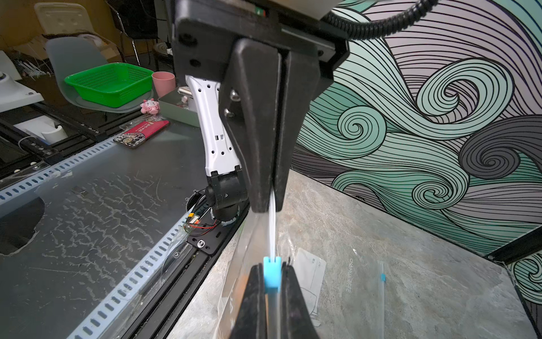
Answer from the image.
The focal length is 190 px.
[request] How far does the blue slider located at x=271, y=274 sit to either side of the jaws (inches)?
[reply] Left: 0.1 inches
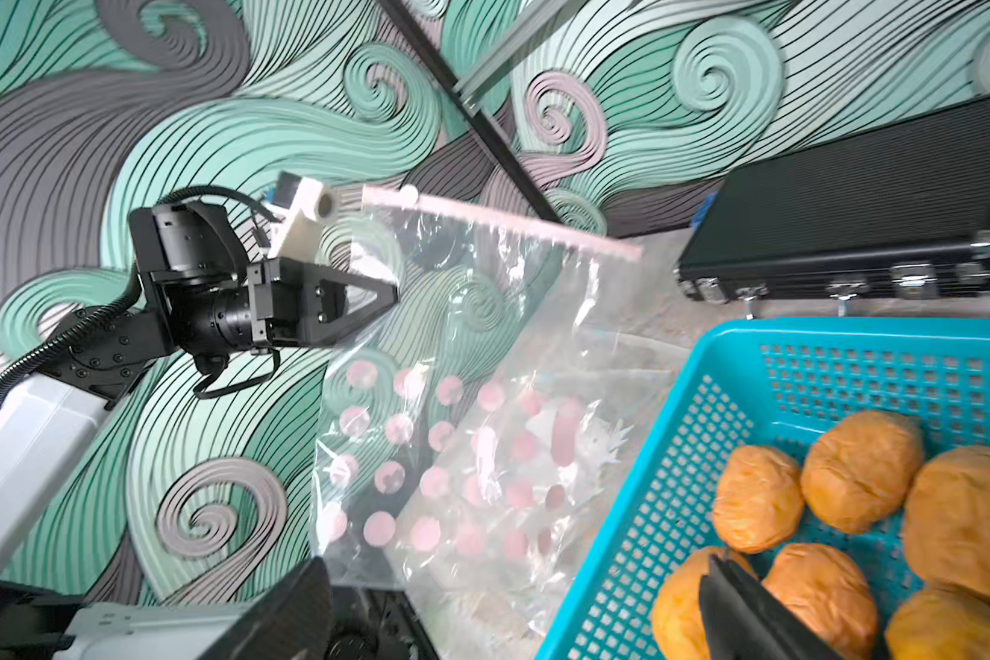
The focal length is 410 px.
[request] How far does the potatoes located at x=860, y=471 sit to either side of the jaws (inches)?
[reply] Right: 9.6 inches
